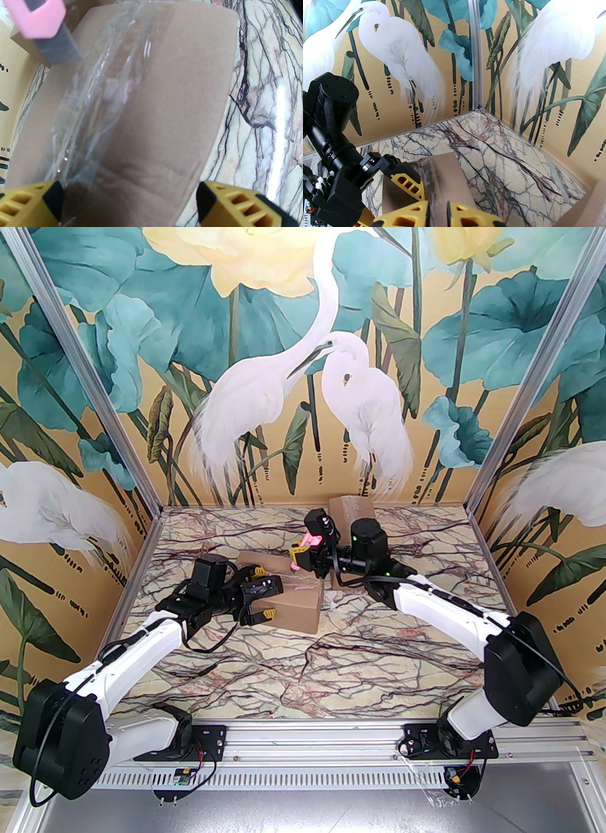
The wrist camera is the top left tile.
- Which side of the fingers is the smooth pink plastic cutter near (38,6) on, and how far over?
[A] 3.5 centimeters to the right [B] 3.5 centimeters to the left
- [B] 3.5 centimeters to the left
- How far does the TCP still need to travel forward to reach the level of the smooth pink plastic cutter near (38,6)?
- 1.3 centimeters.
